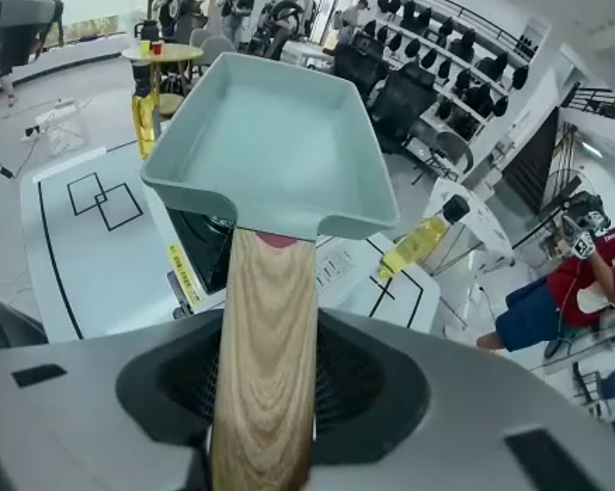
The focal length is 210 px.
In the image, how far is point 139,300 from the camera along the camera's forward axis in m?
0.253

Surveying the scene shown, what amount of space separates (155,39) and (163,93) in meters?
0.641

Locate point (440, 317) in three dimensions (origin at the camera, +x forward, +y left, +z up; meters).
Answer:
(1.517, -0.997, -0.565)

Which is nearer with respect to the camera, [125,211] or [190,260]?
[190,260]

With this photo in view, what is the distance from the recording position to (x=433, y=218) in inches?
12.63

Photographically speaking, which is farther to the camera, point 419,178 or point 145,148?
point 419,178

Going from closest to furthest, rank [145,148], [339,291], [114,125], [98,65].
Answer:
[339,291] → [145,148] → [114,125] → [98,65]

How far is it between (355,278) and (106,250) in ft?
1.277

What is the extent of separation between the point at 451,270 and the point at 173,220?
2228 mm

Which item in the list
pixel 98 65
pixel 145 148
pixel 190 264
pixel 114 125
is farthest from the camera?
pixel 98 65

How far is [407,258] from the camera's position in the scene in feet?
1.190

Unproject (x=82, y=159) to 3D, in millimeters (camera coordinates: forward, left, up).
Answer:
(283, 493, 169)

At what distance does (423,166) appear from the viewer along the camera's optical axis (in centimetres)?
271.1

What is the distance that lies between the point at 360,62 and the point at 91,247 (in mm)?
2176

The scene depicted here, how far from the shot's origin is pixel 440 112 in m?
2.066

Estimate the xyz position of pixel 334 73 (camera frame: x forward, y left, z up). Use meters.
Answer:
(1.612, -0.319, 1.593)

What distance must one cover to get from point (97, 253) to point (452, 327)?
79.36 inches

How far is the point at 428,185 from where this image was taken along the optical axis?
2499 millimetres

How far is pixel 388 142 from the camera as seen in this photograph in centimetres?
175.5

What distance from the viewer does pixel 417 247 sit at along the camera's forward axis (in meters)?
0.341

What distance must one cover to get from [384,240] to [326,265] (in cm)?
24.0

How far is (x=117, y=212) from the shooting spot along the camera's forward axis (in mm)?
284

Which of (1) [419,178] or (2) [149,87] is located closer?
(2) [149,87]
